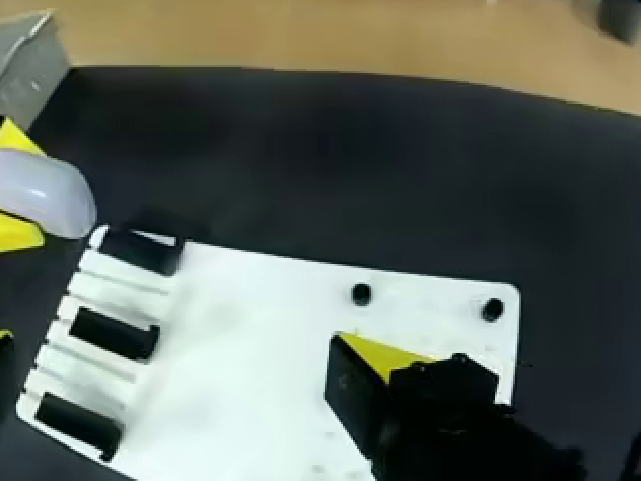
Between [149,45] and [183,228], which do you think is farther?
[149,45]

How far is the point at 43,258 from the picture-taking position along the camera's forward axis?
0.289 m

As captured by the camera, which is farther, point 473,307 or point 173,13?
point 173,13

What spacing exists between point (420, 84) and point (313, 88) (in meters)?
0.093

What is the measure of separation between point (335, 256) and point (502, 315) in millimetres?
113

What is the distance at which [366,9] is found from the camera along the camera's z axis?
156.2 centimetres

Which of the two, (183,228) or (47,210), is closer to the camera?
(47,210)

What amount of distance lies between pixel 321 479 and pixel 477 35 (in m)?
1.639

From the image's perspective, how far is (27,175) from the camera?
13.3 centimetres

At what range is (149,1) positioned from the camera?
1769 mm

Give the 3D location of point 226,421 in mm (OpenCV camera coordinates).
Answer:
(-47, 103, 224)

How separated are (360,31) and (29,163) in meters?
1.582

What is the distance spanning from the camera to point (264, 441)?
0.218 metres

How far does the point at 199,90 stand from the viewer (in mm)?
363

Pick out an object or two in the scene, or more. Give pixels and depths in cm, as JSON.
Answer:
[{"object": "board", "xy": [250, 419], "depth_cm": 22.4}]

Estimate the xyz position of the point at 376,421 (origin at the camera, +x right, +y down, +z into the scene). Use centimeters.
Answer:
(1.4, 3.9, 8.8)

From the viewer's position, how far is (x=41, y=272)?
0.282 m

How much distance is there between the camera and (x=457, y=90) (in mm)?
332
